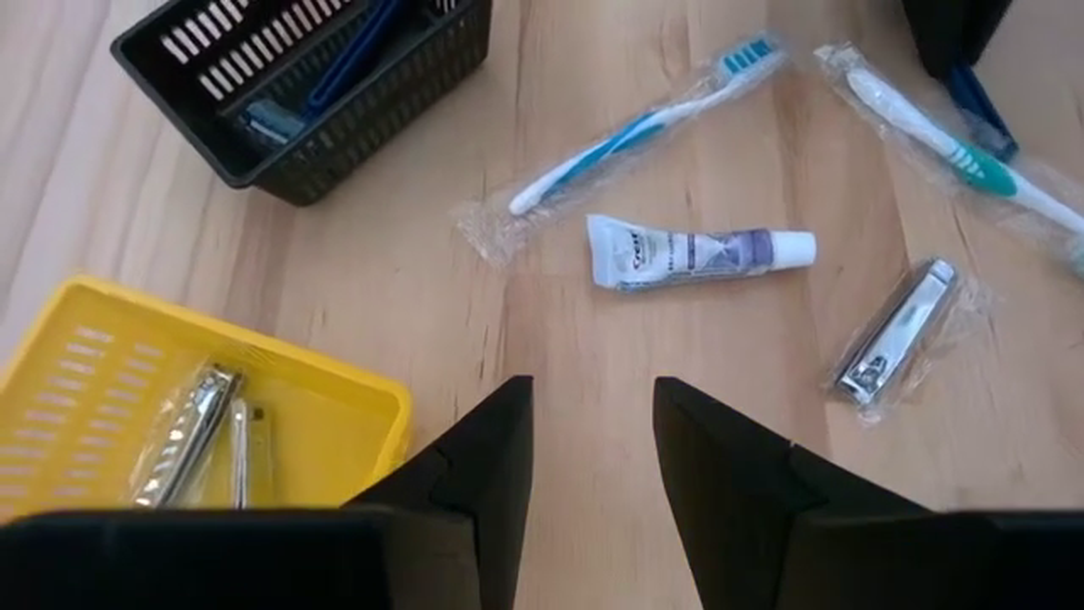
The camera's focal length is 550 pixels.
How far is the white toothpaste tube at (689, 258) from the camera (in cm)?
24.0
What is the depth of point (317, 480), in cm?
23.5
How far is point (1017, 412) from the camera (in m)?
0.226
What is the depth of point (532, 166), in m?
0.276
